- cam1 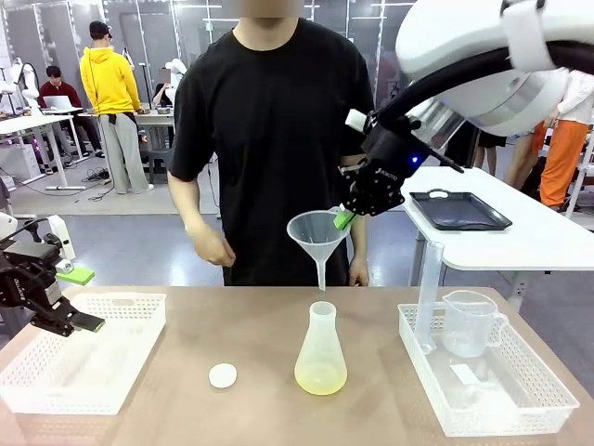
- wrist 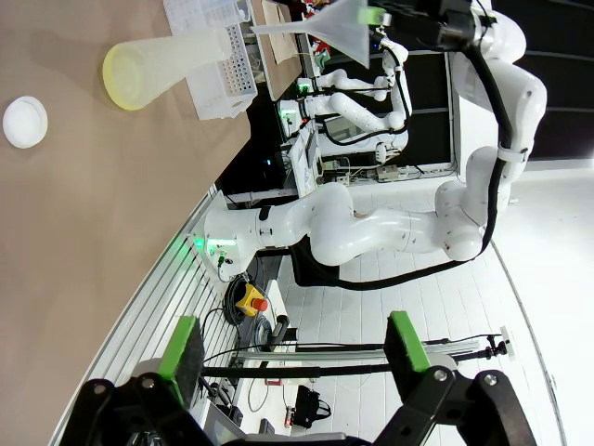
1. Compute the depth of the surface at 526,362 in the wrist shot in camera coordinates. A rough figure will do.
Its depth is about 220 centimetres.
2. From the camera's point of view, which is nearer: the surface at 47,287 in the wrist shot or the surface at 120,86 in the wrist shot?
The surface at 47,287 in the wrist shot sits closer.
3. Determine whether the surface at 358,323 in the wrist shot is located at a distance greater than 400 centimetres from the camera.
no
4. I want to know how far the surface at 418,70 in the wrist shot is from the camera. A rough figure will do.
Close to 432 centimetres.
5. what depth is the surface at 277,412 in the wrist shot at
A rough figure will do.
Close to 115 centimetres.
